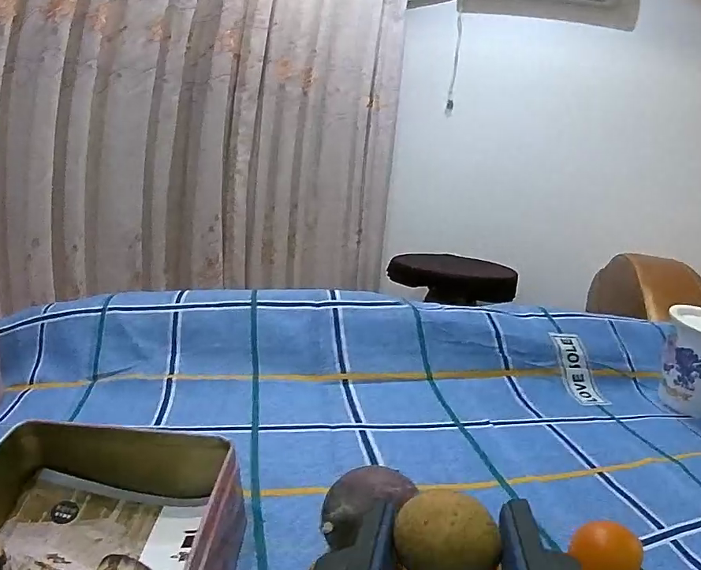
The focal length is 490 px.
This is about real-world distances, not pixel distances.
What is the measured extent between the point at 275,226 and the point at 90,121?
2.948ft

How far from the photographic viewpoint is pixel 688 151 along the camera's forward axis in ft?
6.82

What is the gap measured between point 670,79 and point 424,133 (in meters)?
1.41

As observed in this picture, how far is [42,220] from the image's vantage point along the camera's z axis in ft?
3.07

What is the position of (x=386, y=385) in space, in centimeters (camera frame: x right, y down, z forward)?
(3.1, 8.7, 41.4)

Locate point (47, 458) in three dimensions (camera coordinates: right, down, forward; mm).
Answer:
(-195, 92, 247)

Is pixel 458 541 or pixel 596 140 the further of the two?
pixel 596 140

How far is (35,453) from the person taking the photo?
24.3 centimetres

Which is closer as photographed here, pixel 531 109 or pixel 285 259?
pixel 285 259

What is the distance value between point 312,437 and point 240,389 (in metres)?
0.10

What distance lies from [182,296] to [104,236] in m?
0.90

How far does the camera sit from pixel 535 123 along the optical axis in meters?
2.42

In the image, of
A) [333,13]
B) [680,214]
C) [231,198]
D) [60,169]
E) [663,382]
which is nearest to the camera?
[663,382]

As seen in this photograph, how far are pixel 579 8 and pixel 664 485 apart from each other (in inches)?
108.06

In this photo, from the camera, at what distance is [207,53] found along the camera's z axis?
132.5 centimetres

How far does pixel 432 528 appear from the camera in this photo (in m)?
0.10

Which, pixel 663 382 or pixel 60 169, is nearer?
pixel 663 382

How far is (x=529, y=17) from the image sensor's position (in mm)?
2311

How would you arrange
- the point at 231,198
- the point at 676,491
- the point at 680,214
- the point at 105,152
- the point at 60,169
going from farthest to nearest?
the point at 680,214
the point at 231,198
the point at 105,152
the point at 60,169
the point at 676,491

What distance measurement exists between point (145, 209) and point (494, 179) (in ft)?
6.21

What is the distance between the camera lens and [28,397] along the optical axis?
0.36 m

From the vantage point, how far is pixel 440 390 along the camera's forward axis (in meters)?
0.41

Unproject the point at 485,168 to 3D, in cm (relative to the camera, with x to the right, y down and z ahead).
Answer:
(71.4, -66.4, 256.9)
